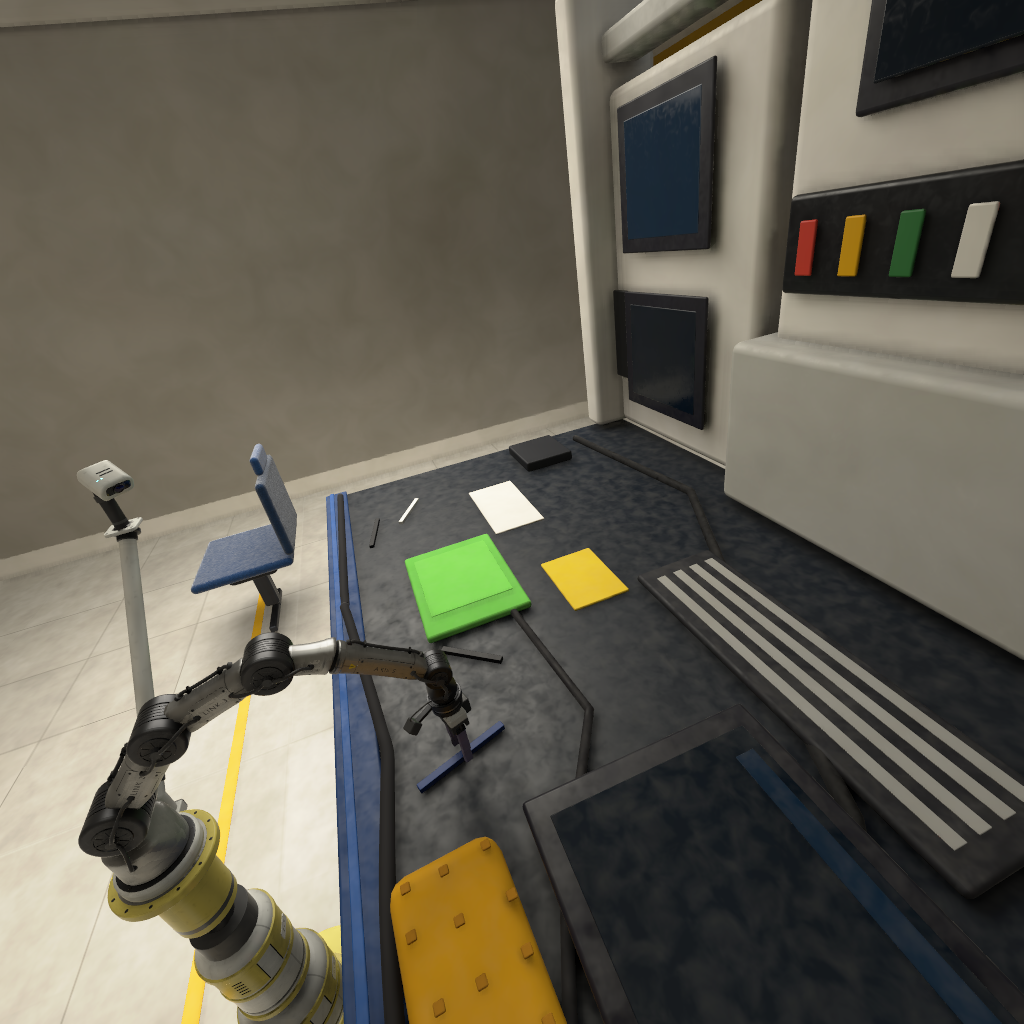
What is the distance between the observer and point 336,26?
322.7cm

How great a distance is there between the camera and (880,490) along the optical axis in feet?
3.971

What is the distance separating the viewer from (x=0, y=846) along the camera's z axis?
1.920m

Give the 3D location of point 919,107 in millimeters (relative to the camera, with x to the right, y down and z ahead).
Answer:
(832, -826, 1002)

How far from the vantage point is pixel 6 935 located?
1.636 m

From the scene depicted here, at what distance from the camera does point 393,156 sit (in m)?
3.620

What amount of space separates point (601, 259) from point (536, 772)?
2.096 metres

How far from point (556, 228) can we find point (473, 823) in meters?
4.477

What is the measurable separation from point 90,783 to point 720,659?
2.622m

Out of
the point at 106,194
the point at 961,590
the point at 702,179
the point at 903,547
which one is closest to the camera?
the point at 961,590

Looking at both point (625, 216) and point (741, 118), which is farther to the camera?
point (625, 216)

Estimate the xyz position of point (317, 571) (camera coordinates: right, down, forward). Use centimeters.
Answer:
(-130.9, 40.0, 330.2)

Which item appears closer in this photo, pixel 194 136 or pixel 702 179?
pixel 702 179

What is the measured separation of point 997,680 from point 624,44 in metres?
2.250

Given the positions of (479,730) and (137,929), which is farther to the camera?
(137,929)

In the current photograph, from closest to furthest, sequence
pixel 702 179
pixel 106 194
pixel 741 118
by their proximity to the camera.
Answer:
pixel 741 118, pixel 702 179, pixel 106 194

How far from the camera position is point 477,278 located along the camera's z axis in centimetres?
416.6

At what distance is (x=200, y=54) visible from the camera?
3074 millimetres

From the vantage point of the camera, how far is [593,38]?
6.096 ft

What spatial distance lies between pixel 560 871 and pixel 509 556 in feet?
3.312

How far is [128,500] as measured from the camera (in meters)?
3.986

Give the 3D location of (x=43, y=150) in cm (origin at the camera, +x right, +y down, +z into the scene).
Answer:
(-288.5, -222.6, 302.2)

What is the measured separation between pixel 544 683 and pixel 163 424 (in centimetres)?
400.7
